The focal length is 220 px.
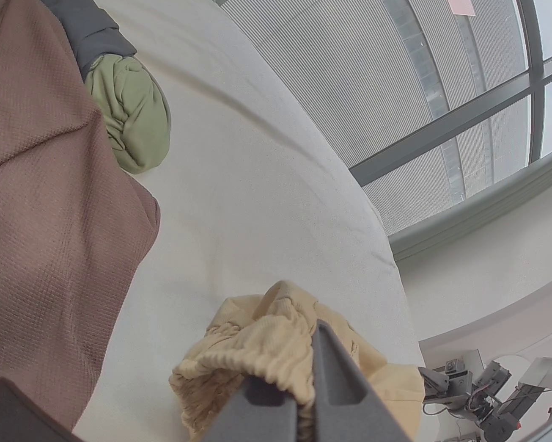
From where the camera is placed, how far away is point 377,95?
3.512 ft

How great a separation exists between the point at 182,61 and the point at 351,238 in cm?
62.7

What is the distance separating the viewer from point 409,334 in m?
0.800

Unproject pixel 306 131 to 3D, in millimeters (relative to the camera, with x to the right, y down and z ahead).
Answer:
(114, -338, 788)

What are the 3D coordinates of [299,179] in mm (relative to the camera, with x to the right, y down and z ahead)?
(56, -100, 518)

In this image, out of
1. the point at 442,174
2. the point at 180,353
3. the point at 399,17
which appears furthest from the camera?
the point at 442,174

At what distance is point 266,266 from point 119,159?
0.212 m

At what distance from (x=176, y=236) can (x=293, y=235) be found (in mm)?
217

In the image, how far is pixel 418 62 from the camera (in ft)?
2.918

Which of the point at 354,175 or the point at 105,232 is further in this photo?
the point at 354,175

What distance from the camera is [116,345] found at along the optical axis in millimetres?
127

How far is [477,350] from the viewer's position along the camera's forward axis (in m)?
1.349

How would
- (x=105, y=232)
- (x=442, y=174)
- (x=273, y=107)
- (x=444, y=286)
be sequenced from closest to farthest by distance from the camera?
(x=105, y=232)
(x=273, y=107)
(x=442, y=174)
(x=444, y=286)

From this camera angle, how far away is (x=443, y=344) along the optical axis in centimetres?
159.0

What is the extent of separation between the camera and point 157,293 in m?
0.170

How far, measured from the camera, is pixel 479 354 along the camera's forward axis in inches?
51.43

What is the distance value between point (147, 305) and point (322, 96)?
1.273m

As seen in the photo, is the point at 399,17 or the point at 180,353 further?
the point at 399,17

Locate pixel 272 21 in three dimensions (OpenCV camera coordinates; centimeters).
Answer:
(-4.0, -95.9, 81.9)

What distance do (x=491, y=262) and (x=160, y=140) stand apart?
7.519 feet

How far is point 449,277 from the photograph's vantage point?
153.8cm

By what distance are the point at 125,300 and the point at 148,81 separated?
0.706 ft

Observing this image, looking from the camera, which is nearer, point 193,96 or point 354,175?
point 193,96
